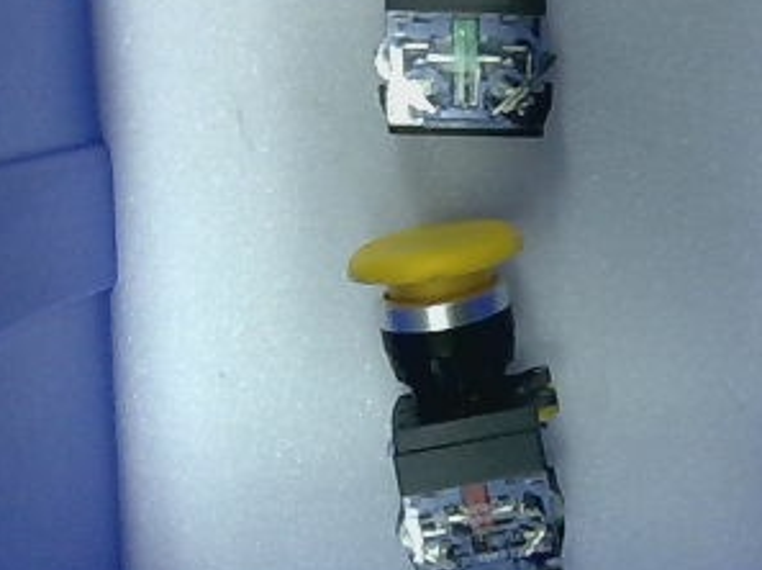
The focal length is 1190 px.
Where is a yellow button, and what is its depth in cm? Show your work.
Position in the image: (440, 263)
Opposite edges: (350, 276), (517, 252)
Apparent size = sqrt((517 - 350)^2 + (276 - 252)^2) = 169 px
Real size: about 3.6 cm
Depth = focal length * real size / apparent size = 1190 * 3.6 / 169 = 25.3 cm
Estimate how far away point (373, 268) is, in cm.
25.1
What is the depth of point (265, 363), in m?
0.284
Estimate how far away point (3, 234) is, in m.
0.222
